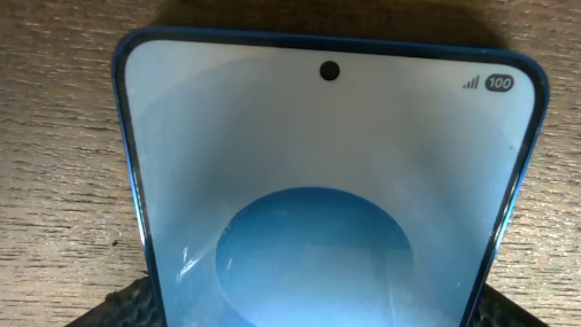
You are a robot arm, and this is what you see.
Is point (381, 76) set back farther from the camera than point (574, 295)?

No

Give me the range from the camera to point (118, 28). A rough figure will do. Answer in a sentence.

From the lens, point (118, 28) is about 72 mm away.

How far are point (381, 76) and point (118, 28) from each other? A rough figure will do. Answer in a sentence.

Measured point to point, point (381, 76) and point (118, 28) are 50 mm apart.

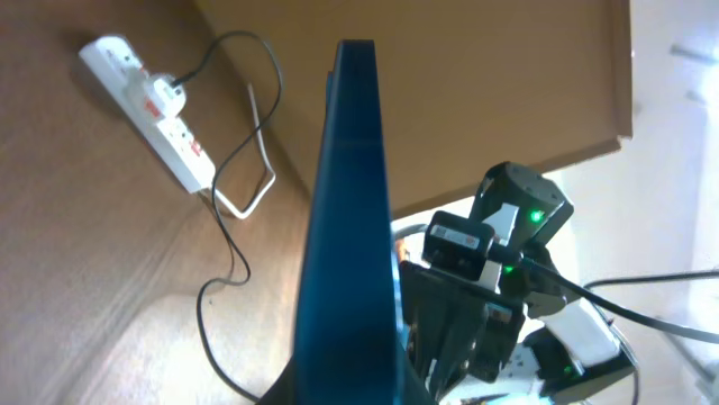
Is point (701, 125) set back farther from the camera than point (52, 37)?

Yes

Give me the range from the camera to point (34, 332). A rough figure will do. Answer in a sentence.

From the lens, point (34, 332) is about 268 mm away.

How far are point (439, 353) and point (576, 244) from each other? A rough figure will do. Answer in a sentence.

Measured point to point, point (439, 353) and point (576, 244) are 3456 mm apart.

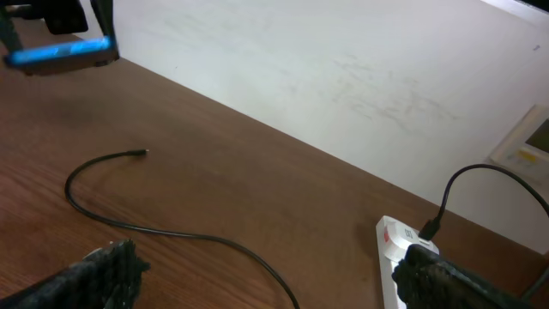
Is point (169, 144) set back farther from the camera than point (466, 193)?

No

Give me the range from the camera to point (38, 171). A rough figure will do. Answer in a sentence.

From the lens, point (38, 171) is about 301 mm away.

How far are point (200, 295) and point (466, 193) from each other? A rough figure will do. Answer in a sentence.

Measured point to point, point (200, 295) and point (466, 193) are 597 mm apart.

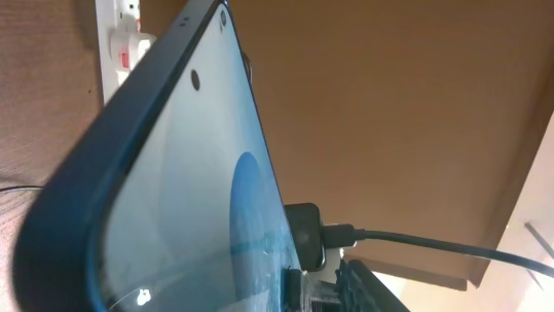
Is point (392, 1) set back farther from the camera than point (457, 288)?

No

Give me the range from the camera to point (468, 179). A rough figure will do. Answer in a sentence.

From the lens, point (468, 179) is about 802 mm away.

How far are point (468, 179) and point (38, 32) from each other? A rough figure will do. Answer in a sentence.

Measured point to point, point (468, 179) and point (38, 32) are 866 mm apart.

